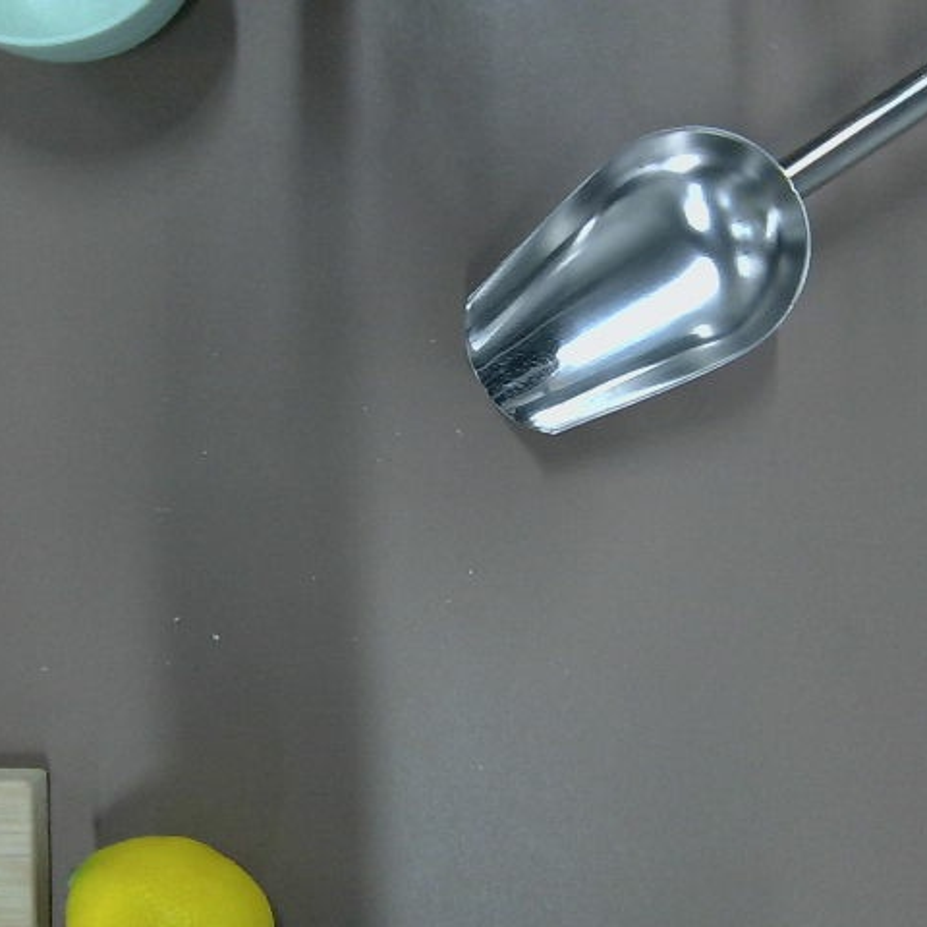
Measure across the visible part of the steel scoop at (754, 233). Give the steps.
Actual span ≈ 8.4 cm
Endpoints: (676, 129), (798, 292)
Span in the image = √((798 - 676)² + (292 - 129)²) = 204 px
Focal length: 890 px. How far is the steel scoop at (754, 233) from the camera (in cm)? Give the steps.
Depth = focal length × actual span / span in the image = 890 × 8.4 / 204 = 36.6 cm
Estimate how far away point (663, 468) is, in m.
0.400
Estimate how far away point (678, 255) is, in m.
0.369
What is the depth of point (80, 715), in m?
0.401
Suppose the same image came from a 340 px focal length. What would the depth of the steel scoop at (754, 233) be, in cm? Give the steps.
Depth = focal length × actual span / span in the image = 340 × 8.4 / 204 = 14.0 cm
